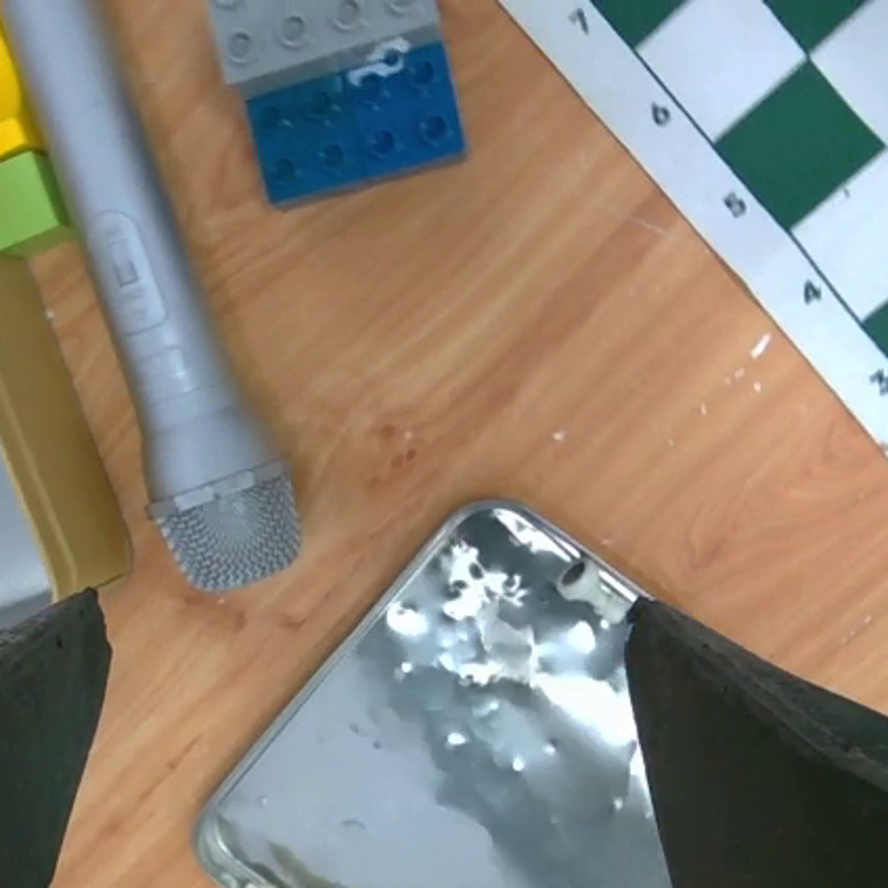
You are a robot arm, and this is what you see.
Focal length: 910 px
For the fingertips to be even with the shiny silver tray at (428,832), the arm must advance 3.9 centimetres.
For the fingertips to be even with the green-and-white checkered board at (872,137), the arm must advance 18.2 centimetres.
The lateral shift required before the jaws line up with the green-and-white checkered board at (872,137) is 15.3 centimetres right.
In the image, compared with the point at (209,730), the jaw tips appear higher.
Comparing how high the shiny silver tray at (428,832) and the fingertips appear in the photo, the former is lower.
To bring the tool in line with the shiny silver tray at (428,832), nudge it right.
